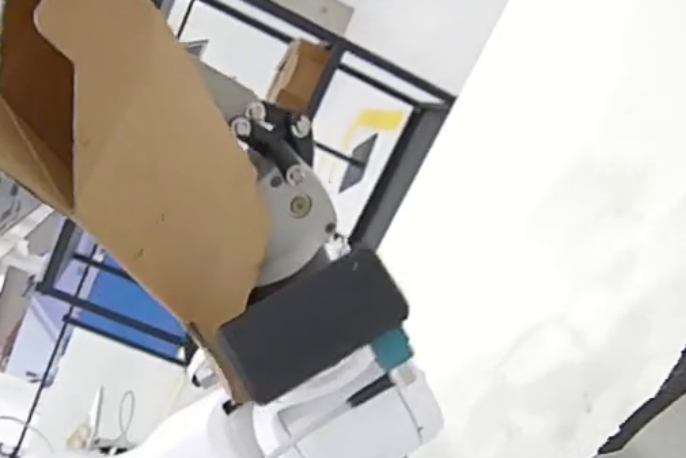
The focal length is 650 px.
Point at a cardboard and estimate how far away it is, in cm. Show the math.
Pixel: (99, 117)
Edge pixels: (16, 180), (180, 43)
Span in pixels = sqrt((180 - 16)**2 + (180 - 43)**2) = 214 px
Actual span ~ 7.9 cm
Depth = focal length * actual span / span in pixels = 650 * 7.9 / 214 = 24.0 cm
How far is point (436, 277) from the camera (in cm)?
61.3
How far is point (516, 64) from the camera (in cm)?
60.7
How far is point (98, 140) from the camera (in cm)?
23.9
